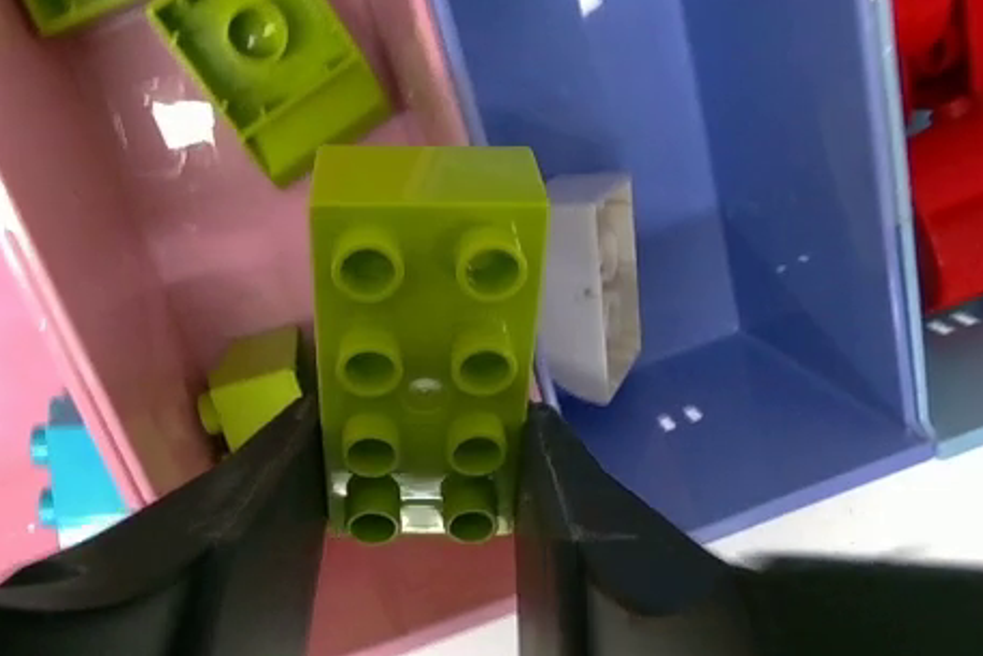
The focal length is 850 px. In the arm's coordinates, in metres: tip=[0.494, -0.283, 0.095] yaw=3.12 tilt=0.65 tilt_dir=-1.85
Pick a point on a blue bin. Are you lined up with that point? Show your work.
Blue bin: pixel (766, 125)
Spot straight below the gripper: (408, 420)
Error right in the image ≈ 0.083 m
Error up in the image ≈ 0.050 m
Image right, in the arm's axes = (cos(yaw), sin(yaw)) = (cos(3.12), sin(3.12)) = (-1.000, 0.022)
Image up, in the arm's axes = (-sin(yaw), cos(yaw)) = (-0.022, -1.000)
Move = error right × image right + error up × image up = 0.083 × (-1.000, 0.022) + 0.050 × (-0.022, -1.000) = (-0.084, -0.048) m
Goal = tip + move = (0.494, -0.283) + (-0.084, -0.048) = (0.410, -0.331) m
Distance to move = √((-0.084)² + (-0.048)²) = 0.097 m
Lined up (within 0.02 m)? 0.097 ≥ 0.02, so no
